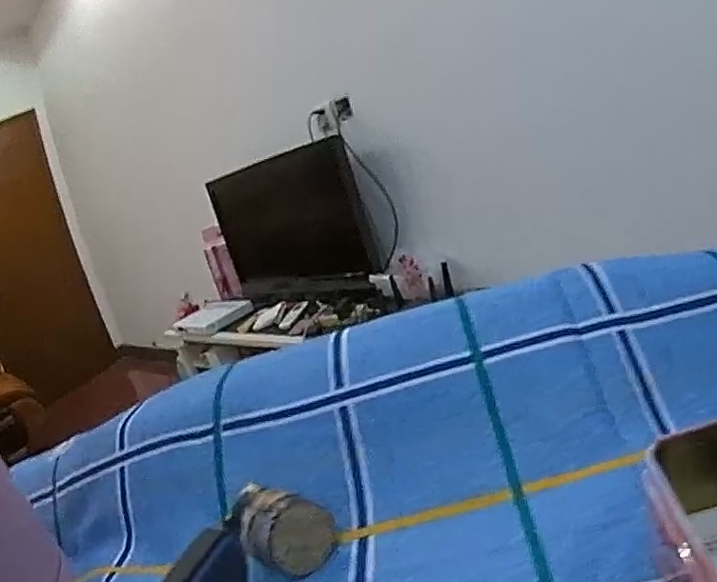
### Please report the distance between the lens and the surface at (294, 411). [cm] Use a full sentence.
In camera coordinates, the surface at (294, 411) has a depth of 32.4 cm.

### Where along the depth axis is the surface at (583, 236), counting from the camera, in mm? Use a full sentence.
Measured from the camera, the surface at (583, 236) is 1387 mm away.

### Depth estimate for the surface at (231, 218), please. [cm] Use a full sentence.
The camera sees the surface at (231, 218) at a depth of 219.4 cm.

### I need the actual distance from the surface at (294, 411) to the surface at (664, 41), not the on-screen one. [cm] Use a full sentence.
The straight-line distance between the surface at (294, 411) and the surface at (664, 41) is 118.8 cm.

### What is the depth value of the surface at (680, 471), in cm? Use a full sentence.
The surface at (680, 471) sits 18.5 cm from the camera.

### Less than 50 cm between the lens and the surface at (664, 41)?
no

